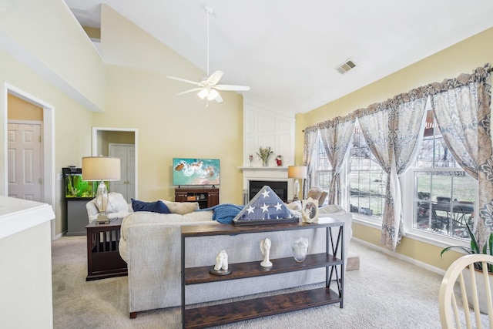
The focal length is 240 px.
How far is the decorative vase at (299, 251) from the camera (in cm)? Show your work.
Edges: (302, 237), (298, 262)
Real size ~ 21.9 cm
Apparent size = sqrt((302 - 298)**2 + (262 - 237)**2) = 25 px
Depth = focal length * real size / apparent size = 240 * 21.9 / 25 = 210.2 cm
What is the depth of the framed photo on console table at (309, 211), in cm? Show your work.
Edges: (309, 197), (309, 223)
Real size ~ 23.5 cm
Apparent size = 223 - 197 = 26 px
Depth = focal length * real size / apparent size = 240 * 23.5 / 26 = 216.9 cm
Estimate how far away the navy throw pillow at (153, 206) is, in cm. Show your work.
Edges: (131, 205), (168, 207)
Real size ~ 37.5 cm
Apparent size = sqrt((168 - 131)**2 + (207 - 205)**2) = 37 px
Depth = focal length * real size / apparent size = 240 * 37.5 / 37 = 243.2 cm
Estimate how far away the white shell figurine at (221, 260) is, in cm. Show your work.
Edges: (224, 249), (224, 270)
Real size ~ 16.9 cm
Apparent size = 270 - 249 = 21 px
Depth = focal length * real size / apparent size = 240 * 16.9 / 21 = 193.1 cm
